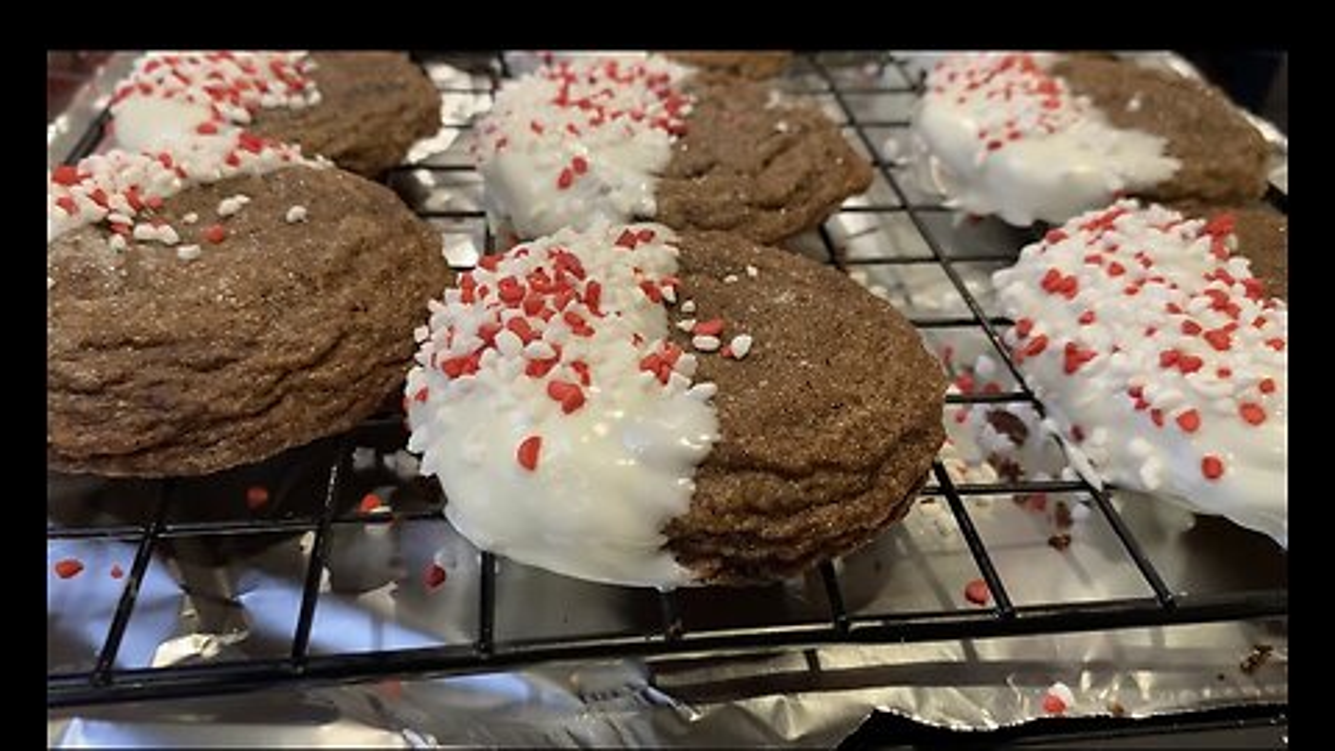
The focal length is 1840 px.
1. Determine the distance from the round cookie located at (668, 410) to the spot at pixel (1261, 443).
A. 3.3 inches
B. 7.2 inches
A
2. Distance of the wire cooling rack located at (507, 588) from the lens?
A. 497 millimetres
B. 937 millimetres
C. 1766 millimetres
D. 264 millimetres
D
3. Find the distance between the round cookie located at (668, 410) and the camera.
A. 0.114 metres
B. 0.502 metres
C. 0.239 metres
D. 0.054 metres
C
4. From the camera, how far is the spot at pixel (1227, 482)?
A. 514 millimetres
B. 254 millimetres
B
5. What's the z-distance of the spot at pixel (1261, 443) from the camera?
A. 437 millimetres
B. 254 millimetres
B
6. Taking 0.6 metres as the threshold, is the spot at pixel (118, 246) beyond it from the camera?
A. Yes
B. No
B
